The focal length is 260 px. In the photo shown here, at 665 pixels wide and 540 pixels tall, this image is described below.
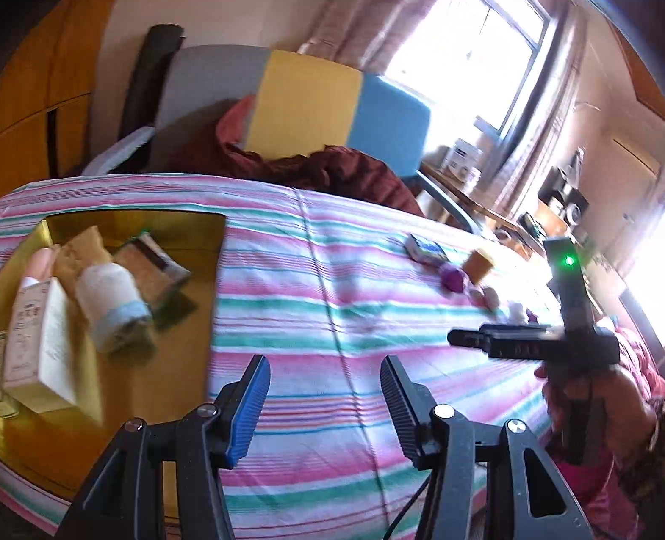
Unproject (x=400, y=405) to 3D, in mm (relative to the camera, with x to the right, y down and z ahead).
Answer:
(25, 48, 82)

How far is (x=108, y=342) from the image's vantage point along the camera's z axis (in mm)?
136

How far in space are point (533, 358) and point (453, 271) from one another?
26.4 centimetres

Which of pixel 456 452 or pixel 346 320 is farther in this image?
pixel 346 320

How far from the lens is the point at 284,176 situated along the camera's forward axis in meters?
0.697

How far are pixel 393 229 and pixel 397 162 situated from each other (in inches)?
28.05

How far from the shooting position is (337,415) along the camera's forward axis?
18.2cm

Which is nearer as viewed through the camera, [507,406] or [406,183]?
[507,406]

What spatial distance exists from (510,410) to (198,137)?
99.2 centimetres

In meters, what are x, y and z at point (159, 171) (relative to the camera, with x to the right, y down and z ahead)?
(-0.658, -0.397, 0.790)

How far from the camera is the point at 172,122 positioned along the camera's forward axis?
71.2cm

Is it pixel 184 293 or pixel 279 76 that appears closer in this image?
pixel 184 293

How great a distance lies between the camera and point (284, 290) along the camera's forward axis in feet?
0.894

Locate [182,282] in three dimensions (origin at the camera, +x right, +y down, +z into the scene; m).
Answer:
(-0.134, 0.009, 0.206)

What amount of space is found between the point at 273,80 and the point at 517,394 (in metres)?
1.102

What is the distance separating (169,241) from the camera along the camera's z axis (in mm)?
260

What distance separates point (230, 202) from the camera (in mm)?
380

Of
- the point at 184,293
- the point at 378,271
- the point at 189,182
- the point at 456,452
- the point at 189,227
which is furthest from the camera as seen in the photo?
the point at 189,182

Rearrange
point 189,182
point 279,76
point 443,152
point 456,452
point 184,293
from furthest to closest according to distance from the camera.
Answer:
point 443,152
point 279,76
point 189,182
point 184,293
point 456,452

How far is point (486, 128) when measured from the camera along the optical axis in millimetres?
1371

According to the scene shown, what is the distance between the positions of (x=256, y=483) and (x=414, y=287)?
31.5 centimetres

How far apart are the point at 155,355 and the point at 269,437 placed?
116 mm

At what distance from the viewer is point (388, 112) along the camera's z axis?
36.84 inches
